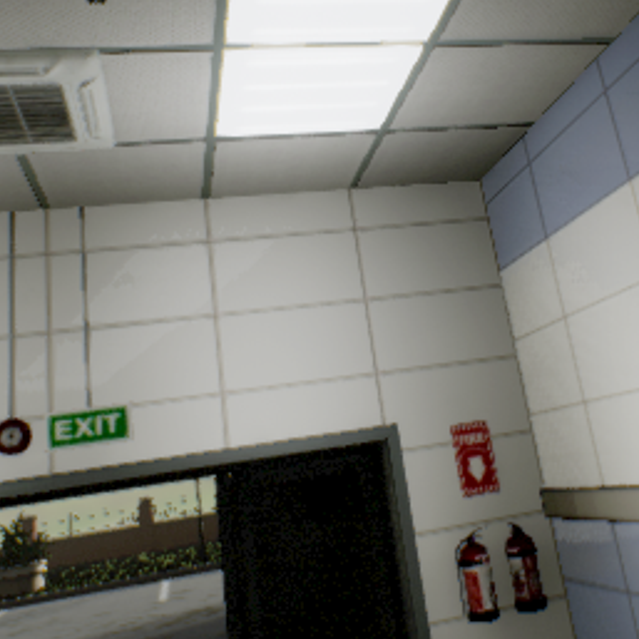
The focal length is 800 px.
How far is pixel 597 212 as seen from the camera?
166 inches

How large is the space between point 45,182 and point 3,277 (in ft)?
2.37

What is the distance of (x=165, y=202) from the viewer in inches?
210

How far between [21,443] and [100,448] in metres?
0.44

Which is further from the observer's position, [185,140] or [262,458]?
[262,458]

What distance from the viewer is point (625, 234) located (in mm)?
3986

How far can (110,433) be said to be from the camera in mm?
4999

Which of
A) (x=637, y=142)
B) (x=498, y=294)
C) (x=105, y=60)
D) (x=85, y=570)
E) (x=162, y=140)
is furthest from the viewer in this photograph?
(x=85, y=570)

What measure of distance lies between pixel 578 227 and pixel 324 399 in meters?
1.93

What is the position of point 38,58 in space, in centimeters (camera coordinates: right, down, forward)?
(-118, -112, 331)

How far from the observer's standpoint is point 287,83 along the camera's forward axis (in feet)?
12.6

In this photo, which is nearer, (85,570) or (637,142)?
(637,142)

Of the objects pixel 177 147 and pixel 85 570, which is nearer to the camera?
pixel 177 147

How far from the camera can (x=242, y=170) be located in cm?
492

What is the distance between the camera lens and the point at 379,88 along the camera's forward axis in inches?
158

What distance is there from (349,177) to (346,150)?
0.49 meters

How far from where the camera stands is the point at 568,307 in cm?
470

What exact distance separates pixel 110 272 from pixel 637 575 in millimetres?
3533

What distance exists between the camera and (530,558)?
5.05m

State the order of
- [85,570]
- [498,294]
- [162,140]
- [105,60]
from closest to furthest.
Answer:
1. [105,60]
2. [162,140]
3. [498,294]
4. [85,570]

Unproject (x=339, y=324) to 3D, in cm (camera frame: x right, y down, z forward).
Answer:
(15, 0, 535)

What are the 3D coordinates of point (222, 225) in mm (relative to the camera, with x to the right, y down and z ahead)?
(-639, -667, 5359)

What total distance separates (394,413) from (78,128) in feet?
8.72
